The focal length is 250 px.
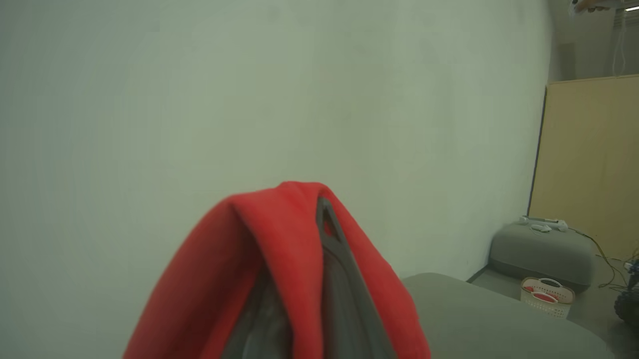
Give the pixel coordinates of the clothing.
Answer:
(279, 239)

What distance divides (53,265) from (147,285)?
113mm

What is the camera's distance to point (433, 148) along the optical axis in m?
0.758

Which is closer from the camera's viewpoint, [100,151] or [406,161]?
[100,151]

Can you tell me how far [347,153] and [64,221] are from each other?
18.54 inches

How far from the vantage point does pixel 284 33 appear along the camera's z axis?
39.7 centimetres

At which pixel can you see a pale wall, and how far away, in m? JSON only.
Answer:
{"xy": [199, 99], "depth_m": 0.345}

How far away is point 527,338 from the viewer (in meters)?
0.463

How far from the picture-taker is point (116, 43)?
273 mm

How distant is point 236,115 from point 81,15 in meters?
0.203

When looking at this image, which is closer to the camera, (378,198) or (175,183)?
(175,183)

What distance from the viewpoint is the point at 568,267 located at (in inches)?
47.57

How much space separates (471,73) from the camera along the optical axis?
84.4 centimetres

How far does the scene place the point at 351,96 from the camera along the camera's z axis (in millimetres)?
518

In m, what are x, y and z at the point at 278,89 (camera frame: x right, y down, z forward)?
(-0.072, -0.183, 0.414)

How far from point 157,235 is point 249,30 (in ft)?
1.091

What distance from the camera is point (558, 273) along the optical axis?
48.57 inches

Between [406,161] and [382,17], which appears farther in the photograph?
[406,161]

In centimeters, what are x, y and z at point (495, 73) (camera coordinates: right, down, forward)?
(71.4, -51.1, 98.2)
